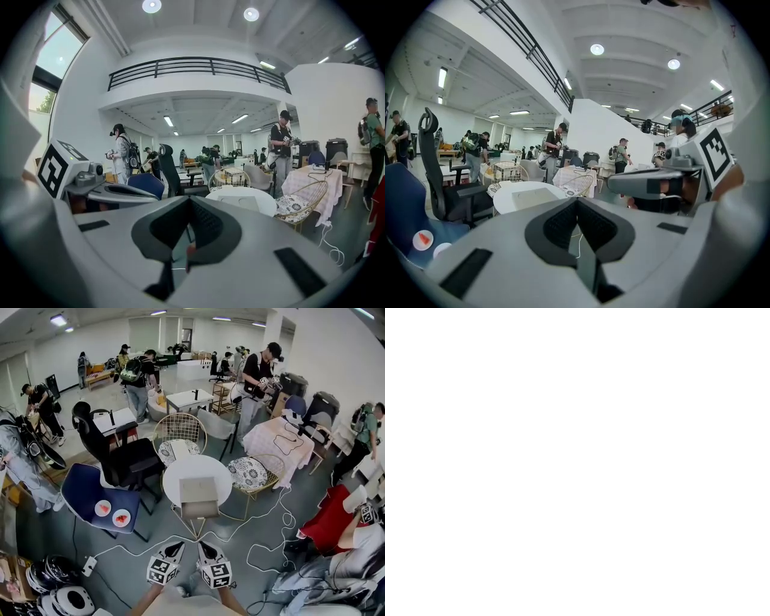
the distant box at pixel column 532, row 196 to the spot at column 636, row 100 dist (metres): 8.88
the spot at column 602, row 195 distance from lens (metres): 2.29
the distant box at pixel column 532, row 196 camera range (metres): 0.47
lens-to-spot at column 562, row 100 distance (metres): 3.54
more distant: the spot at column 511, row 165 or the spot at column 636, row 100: spot at column 636, row 100
